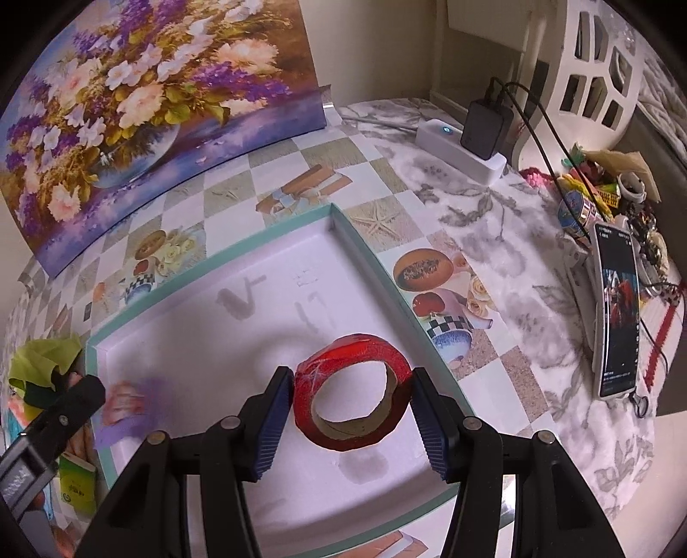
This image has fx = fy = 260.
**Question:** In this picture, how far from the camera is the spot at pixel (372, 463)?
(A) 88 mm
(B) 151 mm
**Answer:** B

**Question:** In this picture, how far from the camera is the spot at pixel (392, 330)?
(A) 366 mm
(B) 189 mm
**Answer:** B

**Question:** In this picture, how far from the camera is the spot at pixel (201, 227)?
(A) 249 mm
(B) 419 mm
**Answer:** A

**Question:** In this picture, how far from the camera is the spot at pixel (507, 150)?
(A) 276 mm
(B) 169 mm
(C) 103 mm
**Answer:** A

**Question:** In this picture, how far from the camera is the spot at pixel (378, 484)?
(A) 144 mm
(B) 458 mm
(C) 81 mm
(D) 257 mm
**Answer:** A

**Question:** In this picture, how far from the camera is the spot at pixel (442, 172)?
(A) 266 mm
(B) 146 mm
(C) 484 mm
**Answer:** A

